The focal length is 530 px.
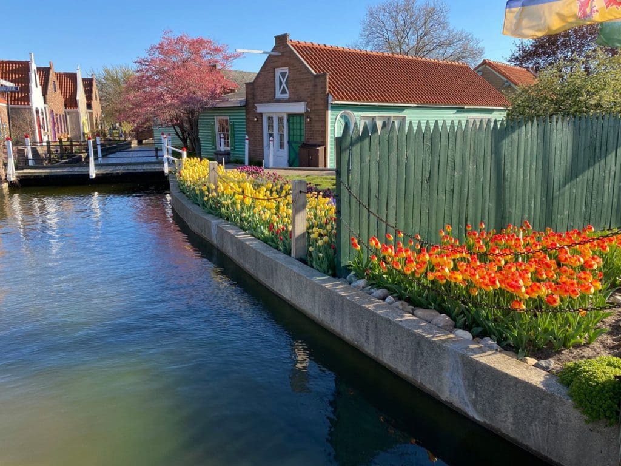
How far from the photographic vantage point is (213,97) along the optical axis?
24.6 metres

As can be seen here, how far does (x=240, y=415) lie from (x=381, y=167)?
116 inches

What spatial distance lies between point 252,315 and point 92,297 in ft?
7.24

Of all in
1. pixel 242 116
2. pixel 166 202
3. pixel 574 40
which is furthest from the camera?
pixel 574 40

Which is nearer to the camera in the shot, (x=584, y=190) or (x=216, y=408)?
(x=216, y=408)

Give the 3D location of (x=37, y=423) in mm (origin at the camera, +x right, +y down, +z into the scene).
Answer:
(-2078, 1449, 4004)

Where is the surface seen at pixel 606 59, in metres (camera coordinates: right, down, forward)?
(7.19, -4.21, 12.78)

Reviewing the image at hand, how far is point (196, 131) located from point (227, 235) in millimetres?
19319

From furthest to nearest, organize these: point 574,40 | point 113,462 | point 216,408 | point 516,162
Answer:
point 574,40, point 516,162, point 216,408, point 113,462

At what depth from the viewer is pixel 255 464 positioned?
353cm

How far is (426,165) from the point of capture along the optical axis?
5.85m

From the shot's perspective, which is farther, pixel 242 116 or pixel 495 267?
pixel 242 116

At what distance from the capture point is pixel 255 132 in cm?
2344

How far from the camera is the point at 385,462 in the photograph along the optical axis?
11.8ft

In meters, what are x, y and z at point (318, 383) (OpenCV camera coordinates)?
(0.07, 1.34, 4.66)

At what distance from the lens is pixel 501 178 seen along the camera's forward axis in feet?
21.1

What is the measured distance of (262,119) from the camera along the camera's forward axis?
75.5ft

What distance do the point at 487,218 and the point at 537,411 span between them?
3477 millimetres

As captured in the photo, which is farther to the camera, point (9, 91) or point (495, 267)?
point (9, 91)

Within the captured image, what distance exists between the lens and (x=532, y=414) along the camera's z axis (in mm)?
3361

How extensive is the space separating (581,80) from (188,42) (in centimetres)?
1931

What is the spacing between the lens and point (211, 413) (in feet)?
13.6

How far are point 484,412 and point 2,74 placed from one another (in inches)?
1386
